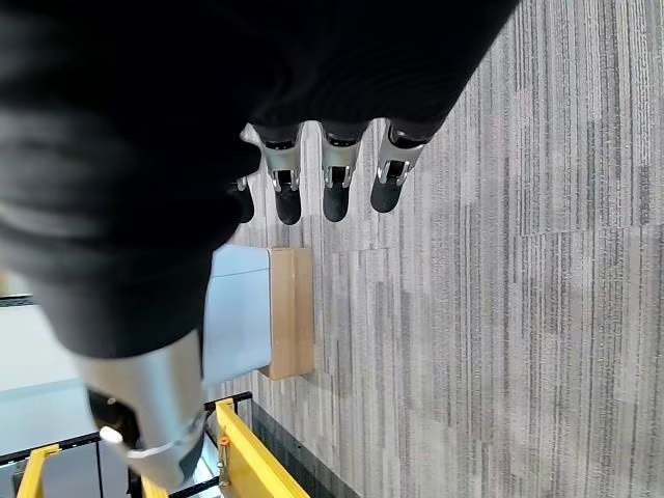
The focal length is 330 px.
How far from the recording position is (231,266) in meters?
0.986

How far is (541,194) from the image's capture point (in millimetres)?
560

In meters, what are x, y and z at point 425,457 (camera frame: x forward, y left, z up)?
(0.809, -0.269, -0.473)

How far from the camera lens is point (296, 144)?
140 mm

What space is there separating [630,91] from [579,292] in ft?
0.985

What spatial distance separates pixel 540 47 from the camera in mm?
538

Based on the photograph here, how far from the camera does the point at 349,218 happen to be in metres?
0.940

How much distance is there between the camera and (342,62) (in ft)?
0.203

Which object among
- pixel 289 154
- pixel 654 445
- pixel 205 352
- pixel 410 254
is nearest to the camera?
pixel 289 154

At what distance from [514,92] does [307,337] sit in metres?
0.872

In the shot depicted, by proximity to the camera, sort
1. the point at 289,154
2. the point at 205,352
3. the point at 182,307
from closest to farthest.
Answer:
the point at 182,307 → the point at 289,154 → the point at 205,352

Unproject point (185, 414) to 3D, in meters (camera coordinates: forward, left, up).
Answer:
(0.075, 0.030, -0.034)

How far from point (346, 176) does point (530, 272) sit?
56.4 cm

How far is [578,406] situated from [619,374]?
0.087 m

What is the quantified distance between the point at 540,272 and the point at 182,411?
0.653 meters

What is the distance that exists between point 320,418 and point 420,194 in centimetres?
85.0

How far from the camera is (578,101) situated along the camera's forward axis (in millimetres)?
507

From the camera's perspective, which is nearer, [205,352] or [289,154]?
[289,154]

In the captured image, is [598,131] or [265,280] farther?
[265,280]

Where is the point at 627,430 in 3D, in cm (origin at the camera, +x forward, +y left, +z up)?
(49.4, -47.5, -25.3)

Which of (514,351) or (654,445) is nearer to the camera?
(654,445)

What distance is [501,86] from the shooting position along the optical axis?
58.9 cm

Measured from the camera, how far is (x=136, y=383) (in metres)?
0.065
